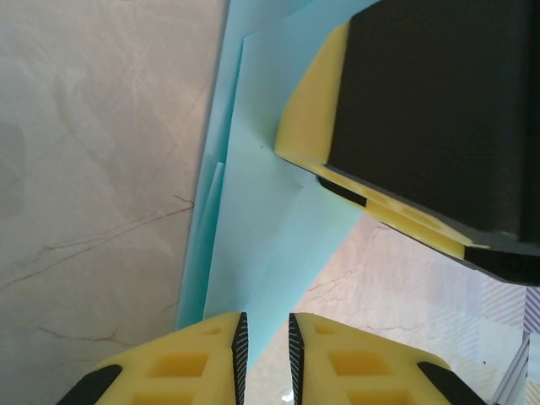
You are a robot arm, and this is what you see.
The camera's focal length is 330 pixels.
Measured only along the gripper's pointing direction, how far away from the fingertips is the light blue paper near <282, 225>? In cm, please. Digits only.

3.6

